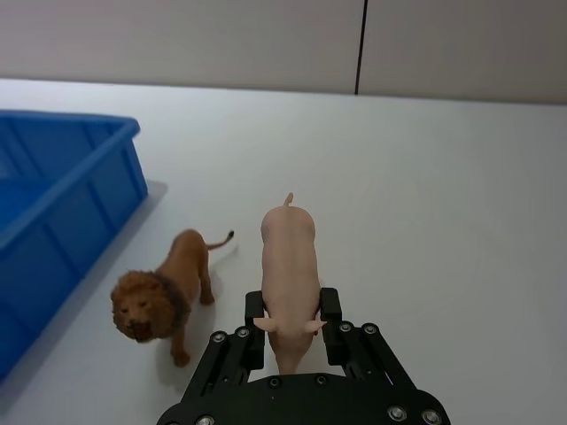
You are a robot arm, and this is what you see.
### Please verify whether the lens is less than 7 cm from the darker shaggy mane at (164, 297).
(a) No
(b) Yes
(a) No

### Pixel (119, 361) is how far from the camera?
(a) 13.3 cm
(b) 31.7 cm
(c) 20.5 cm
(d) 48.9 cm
(c) 20.5 cm

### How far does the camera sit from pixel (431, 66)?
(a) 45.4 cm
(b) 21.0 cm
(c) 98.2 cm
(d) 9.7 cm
(a) 45.4 cm

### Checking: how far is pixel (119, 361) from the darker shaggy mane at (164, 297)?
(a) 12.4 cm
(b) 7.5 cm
(b) 7.5 cm

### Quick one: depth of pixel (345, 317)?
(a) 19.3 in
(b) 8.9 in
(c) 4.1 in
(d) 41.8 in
(b) 8.9 in

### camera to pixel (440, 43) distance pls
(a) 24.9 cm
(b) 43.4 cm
(b) 43.4 cm

